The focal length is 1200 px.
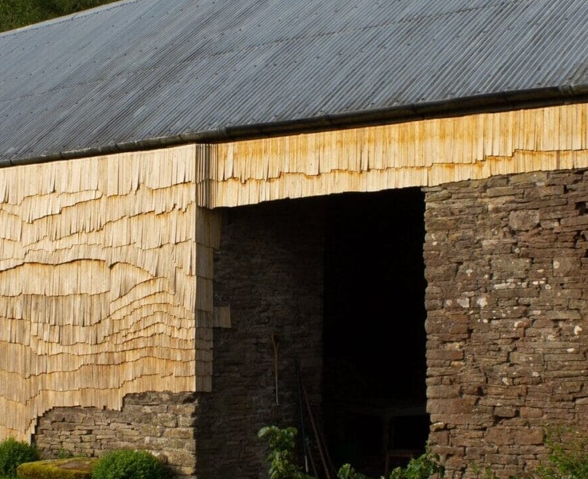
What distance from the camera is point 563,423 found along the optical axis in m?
10.0

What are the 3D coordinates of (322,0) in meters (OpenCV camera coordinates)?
(0.34, -2.96, 15.10)

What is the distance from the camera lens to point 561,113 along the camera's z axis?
1027 cm

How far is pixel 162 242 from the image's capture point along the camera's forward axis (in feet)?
42.1

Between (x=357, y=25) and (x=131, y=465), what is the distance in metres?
5.49

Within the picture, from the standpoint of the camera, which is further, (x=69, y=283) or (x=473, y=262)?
(x=69, y=283)

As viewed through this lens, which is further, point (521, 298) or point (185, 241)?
point (185, 241)

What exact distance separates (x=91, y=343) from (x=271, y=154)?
318 cm

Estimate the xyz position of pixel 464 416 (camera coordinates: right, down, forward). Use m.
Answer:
(1.50, 1.55, 10.61)

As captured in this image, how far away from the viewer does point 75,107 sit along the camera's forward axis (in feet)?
49.9

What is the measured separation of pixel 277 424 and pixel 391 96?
3985 mm

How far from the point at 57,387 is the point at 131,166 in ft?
9.14

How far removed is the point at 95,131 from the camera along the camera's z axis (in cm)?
1401

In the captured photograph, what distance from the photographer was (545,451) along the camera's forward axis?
33.0 feet

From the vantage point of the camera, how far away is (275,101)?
41.1ft

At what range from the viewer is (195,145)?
41.4 feet

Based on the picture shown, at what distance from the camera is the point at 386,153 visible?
37.2ft

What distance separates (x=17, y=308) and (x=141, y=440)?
8.59 feet

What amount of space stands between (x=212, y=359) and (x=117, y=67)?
5.22 meters

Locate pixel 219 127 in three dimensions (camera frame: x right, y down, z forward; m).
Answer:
(-0.77, -1.15, 12.44)

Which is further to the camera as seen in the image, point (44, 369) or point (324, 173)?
point (44, 369)
